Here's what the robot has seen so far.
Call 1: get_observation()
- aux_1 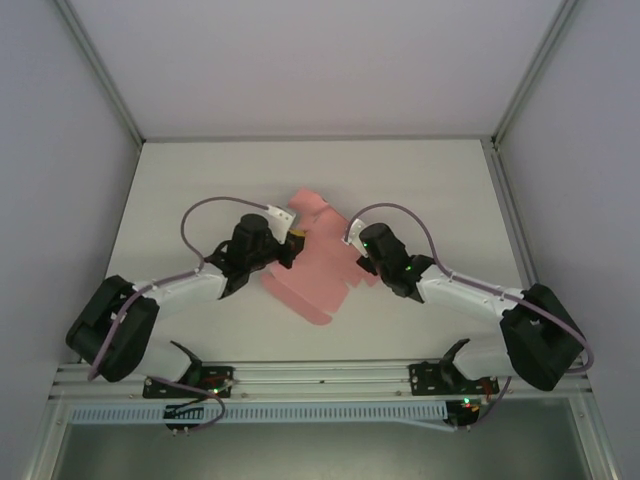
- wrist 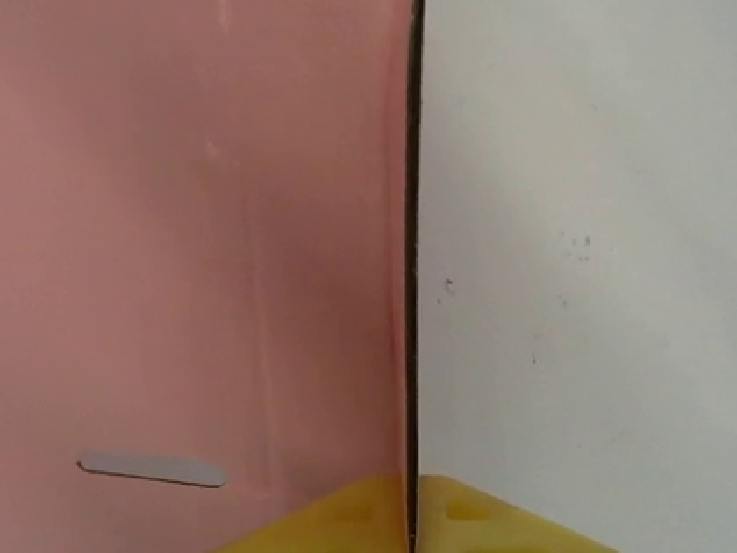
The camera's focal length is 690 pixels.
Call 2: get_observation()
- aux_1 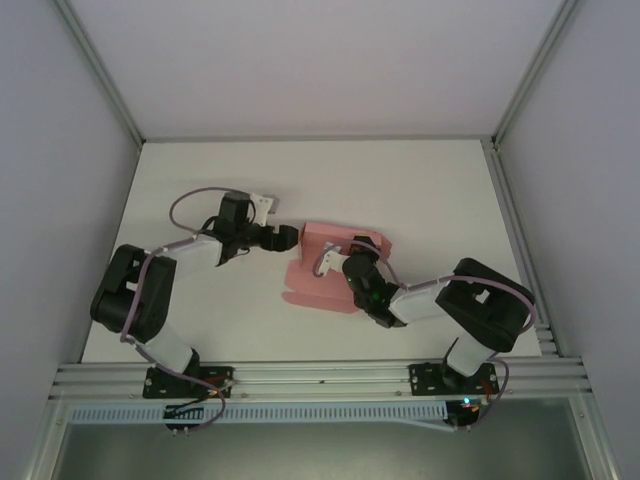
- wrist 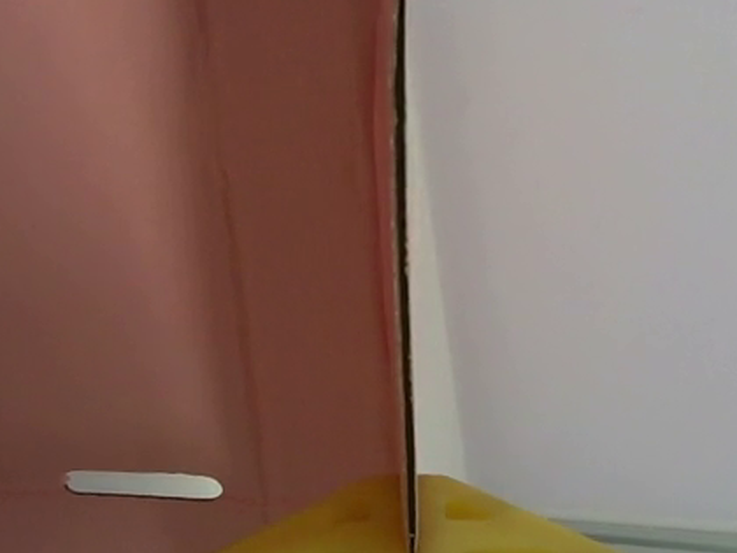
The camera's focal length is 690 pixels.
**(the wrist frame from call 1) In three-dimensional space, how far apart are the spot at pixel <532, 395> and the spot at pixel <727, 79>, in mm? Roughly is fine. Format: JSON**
{"estimate_mm": 221}

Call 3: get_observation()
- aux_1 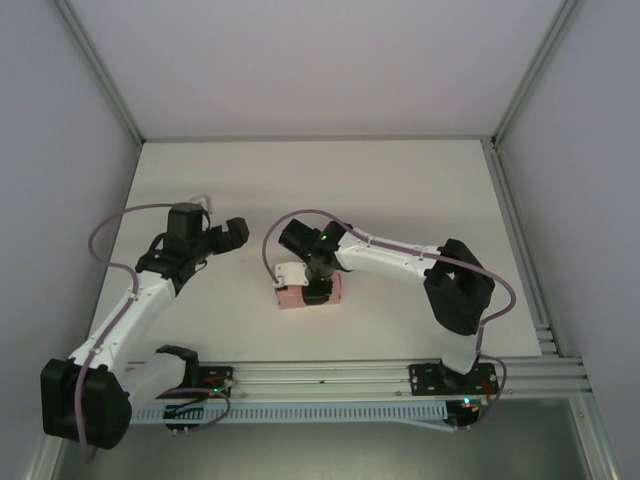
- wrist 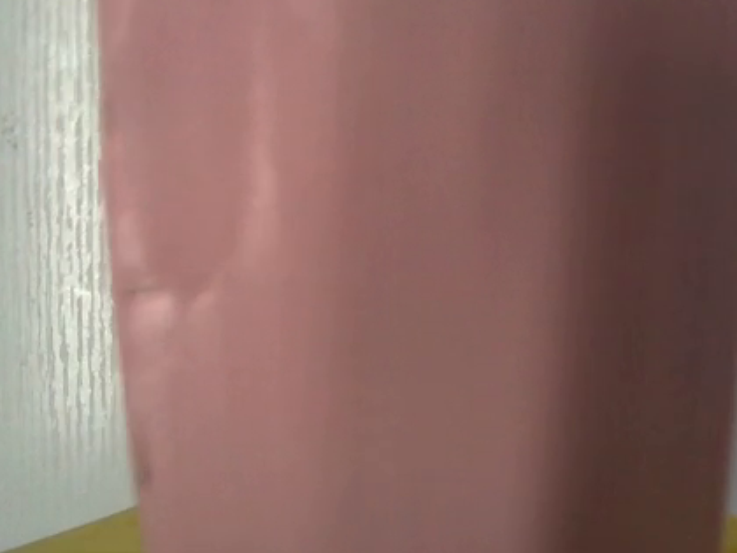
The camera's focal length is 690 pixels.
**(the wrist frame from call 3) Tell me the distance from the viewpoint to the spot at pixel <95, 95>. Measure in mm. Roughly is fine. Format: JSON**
{"estimate_mm": 137}

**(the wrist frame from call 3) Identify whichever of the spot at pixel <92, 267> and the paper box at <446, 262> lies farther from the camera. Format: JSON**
{"estimate": "spot at pixel <92, 267>"}

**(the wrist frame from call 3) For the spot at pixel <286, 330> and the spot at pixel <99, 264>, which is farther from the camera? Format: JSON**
{"estimate": "spot at pixel <99, 264>"}

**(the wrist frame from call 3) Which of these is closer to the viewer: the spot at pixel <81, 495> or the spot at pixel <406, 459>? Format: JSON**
{"estimate": "spot at pixel <406, 459>"}

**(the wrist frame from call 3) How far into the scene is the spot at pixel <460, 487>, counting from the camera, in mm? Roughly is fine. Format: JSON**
{"estimate_mm": 52}

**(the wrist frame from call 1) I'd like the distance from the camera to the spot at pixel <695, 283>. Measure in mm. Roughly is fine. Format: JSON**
{"estimate_mm": 298}

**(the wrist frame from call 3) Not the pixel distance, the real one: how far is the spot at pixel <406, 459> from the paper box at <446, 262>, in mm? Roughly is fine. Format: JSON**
{"estimate_mm": 15}

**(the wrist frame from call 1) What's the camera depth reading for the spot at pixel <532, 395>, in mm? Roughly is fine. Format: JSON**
{"estimate_mm": 239}

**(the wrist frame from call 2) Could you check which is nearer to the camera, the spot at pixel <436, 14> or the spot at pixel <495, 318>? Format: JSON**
{"estimate": "spot at pixel <436, 14>"}

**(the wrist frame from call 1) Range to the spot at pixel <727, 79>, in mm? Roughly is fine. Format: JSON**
{"estimate_mm": 344}

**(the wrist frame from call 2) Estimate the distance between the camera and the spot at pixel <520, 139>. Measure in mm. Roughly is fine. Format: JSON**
{"estimate_mm": 496}

